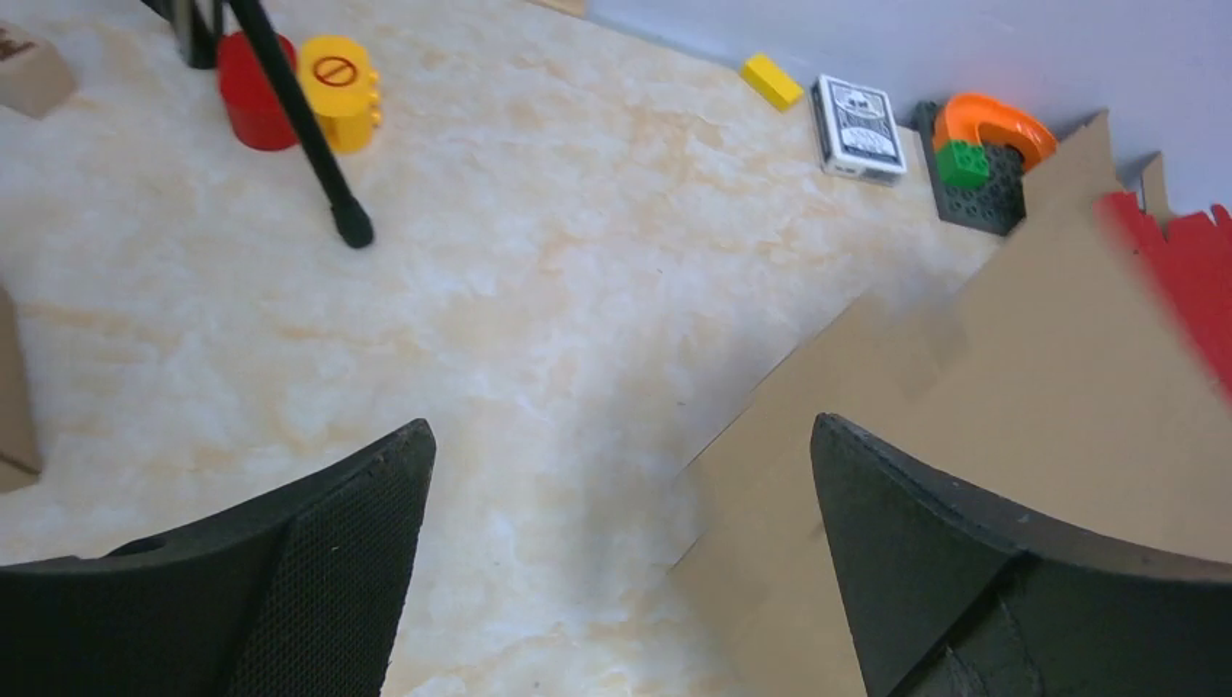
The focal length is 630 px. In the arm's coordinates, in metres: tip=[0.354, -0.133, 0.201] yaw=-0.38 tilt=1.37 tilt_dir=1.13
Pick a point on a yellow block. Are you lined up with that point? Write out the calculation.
Yellow block: pixel (763, 73)
Going straight down, the gripper lands at: (515, 559)
Error right in the image ~ 0.163 m
Error up in the image ~ 0.382 m
Image right, in the arm's axes = (cos(yaw), sin(yaw)) = (cos(-0.38), sin(-0.38)) = (0.929, -0.371)
Image up, in the arm's axes = (-sin(yaw), cos(yaw)) = (0.371, 0.929)
Move = error right * image right + error up * image up = 0.163 * (0.929, -0.371) + 0.382 * (0.371, 0.929) = (0.293, 0.294) m
New position = tip + move = (0.354, -0.133) + (0.293, 0.294) = (0.647, 0.161) m
Length of the move = sqrt(0.293**2 + 0.294**2) = 0.415 m
Lined up (within 0.02 m)? 0.415 >= 0.02, so no
